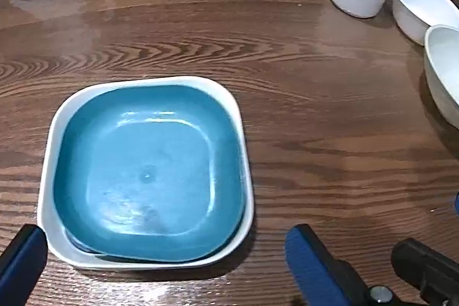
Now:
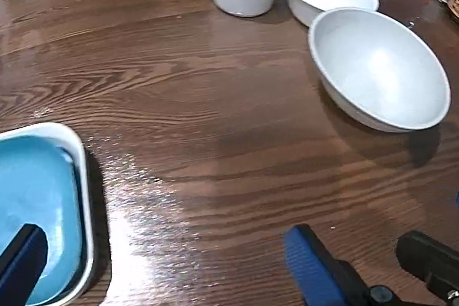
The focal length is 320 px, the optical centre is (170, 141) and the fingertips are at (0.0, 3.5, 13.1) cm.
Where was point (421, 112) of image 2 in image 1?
out of view
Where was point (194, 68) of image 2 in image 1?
[321, 53]
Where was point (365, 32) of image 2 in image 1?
out of view
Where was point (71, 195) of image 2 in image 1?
[225, 152]
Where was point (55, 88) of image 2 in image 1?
[183, 48]
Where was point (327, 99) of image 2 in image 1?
[428, 101]
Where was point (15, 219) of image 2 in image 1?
[151, 171]
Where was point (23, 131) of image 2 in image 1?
[167, 81]
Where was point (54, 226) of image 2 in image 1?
[203, 183]
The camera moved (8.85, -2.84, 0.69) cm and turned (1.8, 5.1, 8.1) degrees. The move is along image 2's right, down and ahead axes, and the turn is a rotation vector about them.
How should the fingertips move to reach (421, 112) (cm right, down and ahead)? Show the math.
Match in image 1: out of view, so can't triangulate
Depth by eye ≈ 21.4 cm
Right of the camera ≈ 21.9 cm
Down from the camera ≈ -2.5 cm
Offset = (right, down, depth) − fingertips = (21.9, -2.5, 21.4) − (0.0, 3.5, 13.1) = (21.9, -6.0, 8.3) cm
Is that point where the fingertips would close? no
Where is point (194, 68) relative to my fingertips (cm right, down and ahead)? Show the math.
Match in image 1: (321, 53)
Lens distortion: too large to triangulate
Depth by eye ≈ 29.4 cm
Right of the camera = (x − centre x) × depth / focal length = (194 − 170) × 29.4 / 320 = 2.2 cm
Down from the camera = (y − centre y) × depth / focal length = (68 − 141) × 29.4 / 320 = -6.7 cm
Offset = (right, down, depth) − fingertips = (2.2, -6.7, 29.4) − (0.0, 3.5, 13.1) = (2.2, -10.2, 16.3) cm
Is that point where the fingertips would close? no
